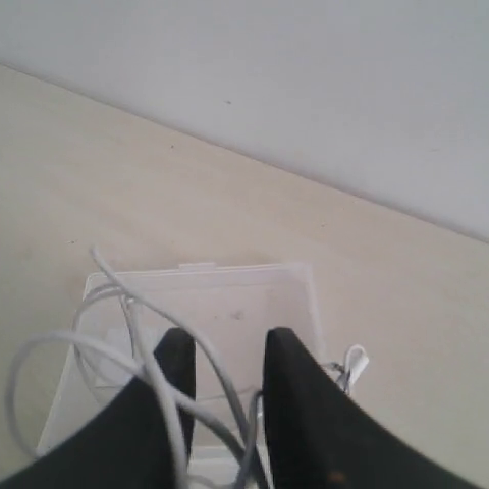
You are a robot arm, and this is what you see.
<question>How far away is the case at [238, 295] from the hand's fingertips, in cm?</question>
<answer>12.9</answer>
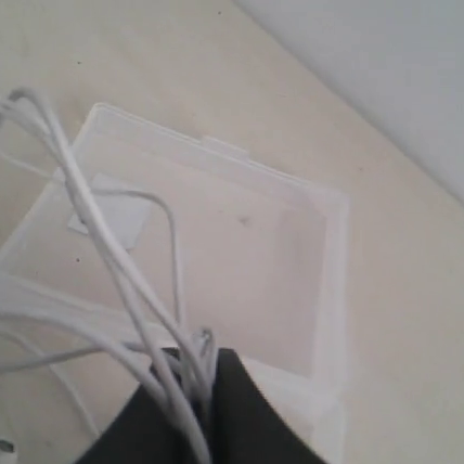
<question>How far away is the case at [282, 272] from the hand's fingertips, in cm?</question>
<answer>9.5</answer>
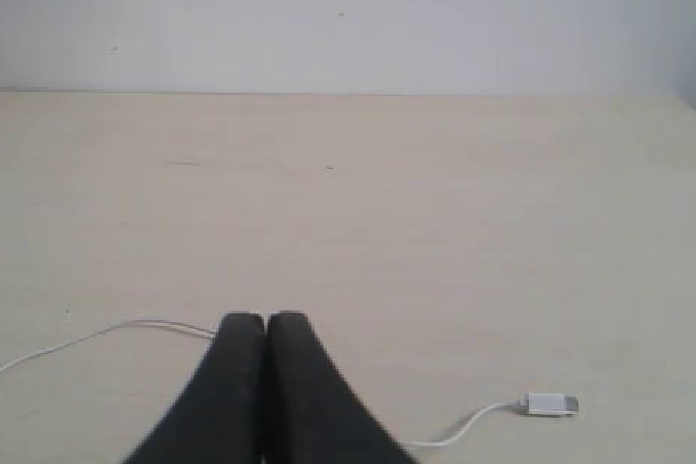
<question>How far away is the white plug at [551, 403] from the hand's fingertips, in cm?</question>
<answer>29.9</answer>
